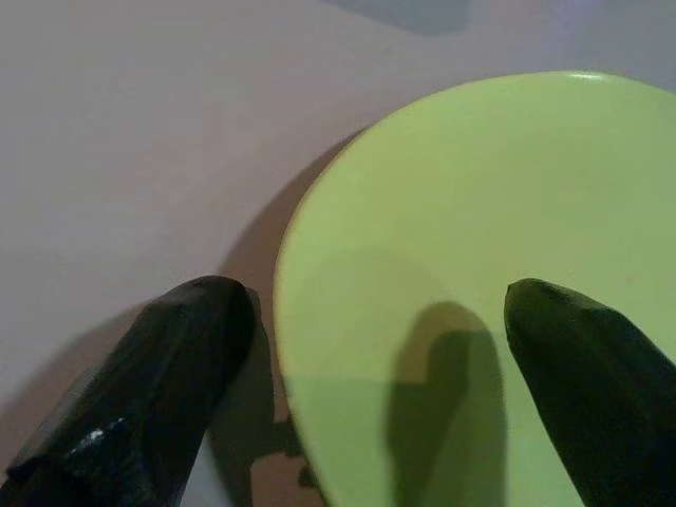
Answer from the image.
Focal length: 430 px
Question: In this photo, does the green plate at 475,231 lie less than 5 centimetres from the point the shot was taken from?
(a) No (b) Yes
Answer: (a) No

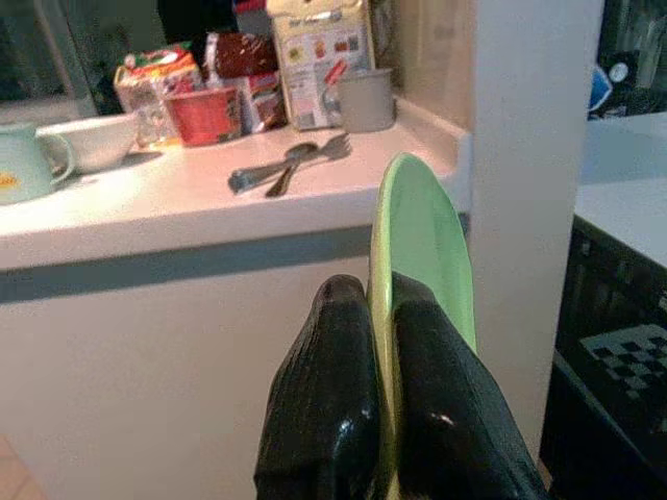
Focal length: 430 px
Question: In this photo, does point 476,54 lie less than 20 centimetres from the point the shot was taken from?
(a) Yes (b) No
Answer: (b) No

